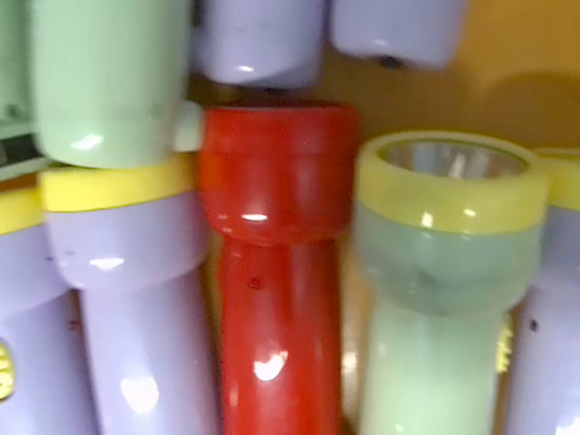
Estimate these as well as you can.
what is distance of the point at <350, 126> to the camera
~14.7 cm
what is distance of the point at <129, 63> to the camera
~12.8 cm
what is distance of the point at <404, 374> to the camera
~14.8 cm
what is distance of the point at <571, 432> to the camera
~14.9 cm
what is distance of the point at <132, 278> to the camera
~15.6 cm
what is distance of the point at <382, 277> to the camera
~14.0 cm
